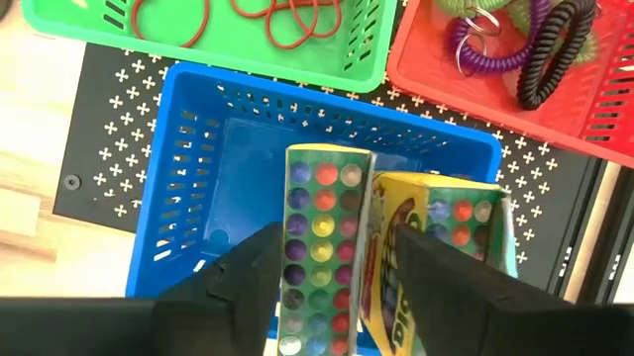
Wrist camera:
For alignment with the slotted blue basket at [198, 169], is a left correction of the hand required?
yep
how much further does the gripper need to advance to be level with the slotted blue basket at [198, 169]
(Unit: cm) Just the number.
6.8
